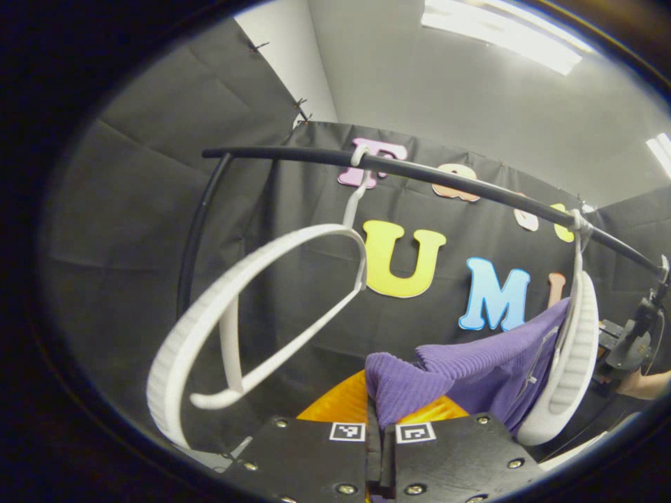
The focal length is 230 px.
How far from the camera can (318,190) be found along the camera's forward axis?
94.9cm

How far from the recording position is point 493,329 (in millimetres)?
654

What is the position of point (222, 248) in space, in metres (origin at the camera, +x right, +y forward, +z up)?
(-0.445, 0.794, 0.015)

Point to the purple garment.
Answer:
[481,370]

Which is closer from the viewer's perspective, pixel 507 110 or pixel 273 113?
pixel 273 113

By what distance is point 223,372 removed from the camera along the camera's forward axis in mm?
712

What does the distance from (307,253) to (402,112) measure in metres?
2.332

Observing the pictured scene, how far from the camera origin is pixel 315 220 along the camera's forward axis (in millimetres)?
907

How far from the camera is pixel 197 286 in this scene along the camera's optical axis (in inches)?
26.87

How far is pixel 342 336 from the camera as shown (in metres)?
0.740

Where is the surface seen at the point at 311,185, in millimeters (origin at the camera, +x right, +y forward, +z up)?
(-116, 953, 331)

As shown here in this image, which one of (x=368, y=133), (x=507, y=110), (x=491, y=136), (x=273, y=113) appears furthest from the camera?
(x=491, y=136)

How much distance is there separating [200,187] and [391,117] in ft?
8.084

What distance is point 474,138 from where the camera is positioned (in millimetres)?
1992

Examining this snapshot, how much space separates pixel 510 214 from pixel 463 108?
1.734m

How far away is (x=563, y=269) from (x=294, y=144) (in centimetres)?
158.6

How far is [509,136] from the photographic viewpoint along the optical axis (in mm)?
1622

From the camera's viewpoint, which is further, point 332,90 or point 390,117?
point 390,117
